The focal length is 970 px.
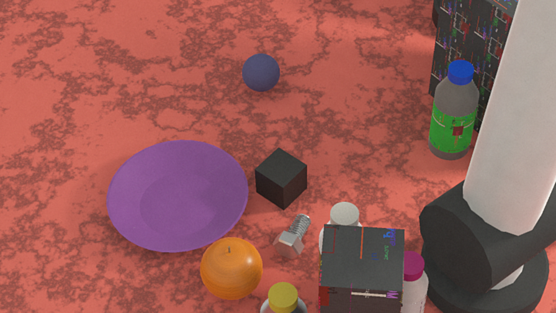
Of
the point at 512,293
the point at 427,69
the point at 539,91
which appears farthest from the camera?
the point at 427,69

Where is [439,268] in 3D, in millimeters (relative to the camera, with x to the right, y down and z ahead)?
(182, 127, 1094)

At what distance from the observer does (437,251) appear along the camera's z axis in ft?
3.468

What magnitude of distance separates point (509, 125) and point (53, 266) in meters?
0.576

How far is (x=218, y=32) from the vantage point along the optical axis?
1406mm

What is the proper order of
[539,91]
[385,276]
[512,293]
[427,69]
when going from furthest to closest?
[427,69], [512,293], [385,276], [539,91]

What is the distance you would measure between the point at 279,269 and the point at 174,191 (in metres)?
0.175

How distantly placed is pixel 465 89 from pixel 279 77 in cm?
29.1

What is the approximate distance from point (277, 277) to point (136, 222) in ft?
0.621

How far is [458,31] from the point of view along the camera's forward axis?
119.3 centimetres

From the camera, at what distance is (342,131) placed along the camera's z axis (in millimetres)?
1276

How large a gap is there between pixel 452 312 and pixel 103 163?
48.4cm

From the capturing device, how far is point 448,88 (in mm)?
1162

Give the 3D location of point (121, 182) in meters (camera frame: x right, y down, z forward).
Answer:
(-0.195, 0.032, 1.207)

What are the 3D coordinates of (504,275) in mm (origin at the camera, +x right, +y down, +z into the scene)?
(234, 123, 1003)

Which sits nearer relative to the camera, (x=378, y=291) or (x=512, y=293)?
(x=378, y=291)

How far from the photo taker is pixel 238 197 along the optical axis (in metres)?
1.188

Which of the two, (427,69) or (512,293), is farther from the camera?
(427,69)

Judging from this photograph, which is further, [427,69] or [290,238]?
[427,69]

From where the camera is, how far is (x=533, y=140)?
0.865 m

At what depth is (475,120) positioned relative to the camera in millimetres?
1258

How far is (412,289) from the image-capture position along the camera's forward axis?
1.015m

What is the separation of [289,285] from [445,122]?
0.331m
